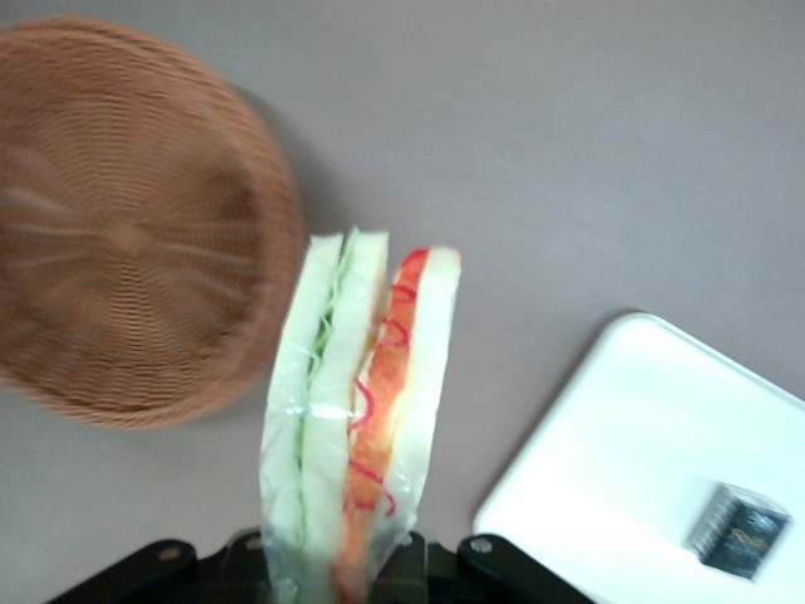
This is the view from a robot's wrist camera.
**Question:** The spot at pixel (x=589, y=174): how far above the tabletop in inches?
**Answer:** 0.0 inches.

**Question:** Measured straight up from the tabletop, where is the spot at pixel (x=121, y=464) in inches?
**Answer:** 0.0 inches.

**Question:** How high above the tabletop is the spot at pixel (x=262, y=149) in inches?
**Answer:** 2.1 inches.

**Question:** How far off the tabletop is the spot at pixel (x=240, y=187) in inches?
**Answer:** 0.7 inches.

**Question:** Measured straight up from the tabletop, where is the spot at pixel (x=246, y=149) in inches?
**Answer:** 2.1 inches.

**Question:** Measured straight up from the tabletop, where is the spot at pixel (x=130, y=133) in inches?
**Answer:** 0.6 inches.

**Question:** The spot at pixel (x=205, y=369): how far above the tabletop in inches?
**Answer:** 1.4 inches.

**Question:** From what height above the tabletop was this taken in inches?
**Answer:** 15.7 inches.

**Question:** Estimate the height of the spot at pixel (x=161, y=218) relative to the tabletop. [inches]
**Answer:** 0.6 inches.

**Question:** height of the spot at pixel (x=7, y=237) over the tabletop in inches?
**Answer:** 0.6 inches.

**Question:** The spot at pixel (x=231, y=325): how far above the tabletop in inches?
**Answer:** 0.7 inches.

